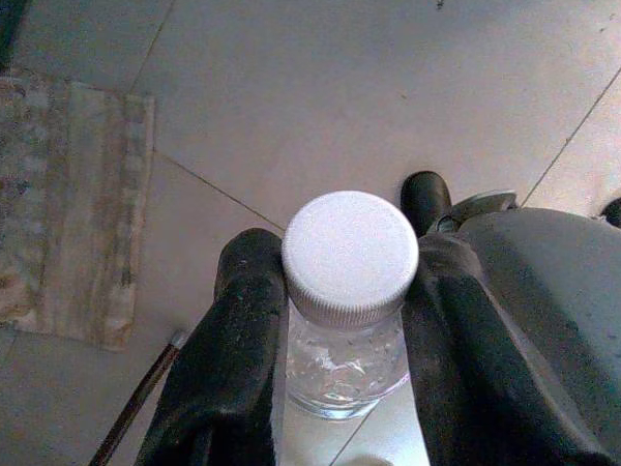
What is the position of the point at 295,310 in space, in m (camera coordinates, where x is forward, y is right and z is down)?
(0.091, -0.003, 0.017)

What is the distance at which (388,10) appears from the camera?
1.958ft

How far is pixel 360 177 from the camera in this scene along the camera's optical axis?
640 millimetres

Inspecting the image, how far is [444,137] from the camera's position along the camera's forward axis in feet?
2.02

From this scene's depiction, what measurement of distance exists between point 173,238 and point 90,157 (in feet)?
0.61

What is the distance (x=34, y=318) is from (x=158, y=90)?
17.85 inches

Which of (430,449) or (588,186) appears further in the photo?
(588,186)

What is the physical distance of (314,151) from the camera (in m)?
0.64

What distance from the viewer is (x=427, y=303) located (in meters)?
0.08

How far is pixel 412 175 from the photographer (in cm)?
63.0

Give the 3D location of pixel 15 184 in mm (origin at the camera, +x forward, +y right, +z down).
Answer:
(707, -494, -80)

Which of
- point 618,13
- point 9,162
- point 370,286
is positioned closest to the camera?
point 370,286

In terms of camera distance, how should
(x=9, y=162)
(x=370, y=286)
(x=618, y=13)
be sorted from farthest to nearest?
(x=9, y=162) > (x=618, y=13) > (x=370, y=286)

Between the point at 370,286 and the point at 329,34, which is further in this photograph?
the point at 329,34

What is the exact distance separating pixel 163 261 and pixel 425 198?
17.09 inches

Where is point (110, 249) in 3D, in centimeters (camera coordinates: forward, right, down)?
(70.4, -33.3, 2.7)

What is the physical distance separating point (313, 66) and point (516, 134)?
1.020ft

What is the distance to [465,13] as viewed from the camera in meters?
0.59

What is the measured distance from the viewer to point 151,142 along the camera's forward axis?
26.40 inches

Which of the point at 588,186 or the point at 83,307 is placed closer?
the point at 588,186

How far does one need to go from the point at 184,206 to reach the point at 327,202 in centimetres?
63.0

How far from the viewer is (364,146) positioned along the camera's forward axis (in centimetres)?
63.1

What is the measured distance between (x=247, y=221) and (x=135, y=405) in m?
0.34
